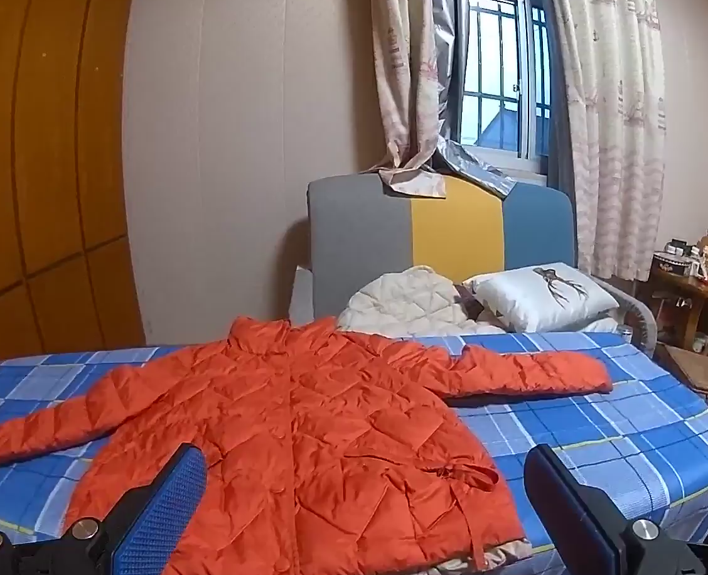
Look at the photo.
closer: the spot at 663,209 or the spot at 438,266 = the spot at 438,266
distance camera to the spot at 380,422 = 50cm
depth to the spot at 673,277 = 150cm
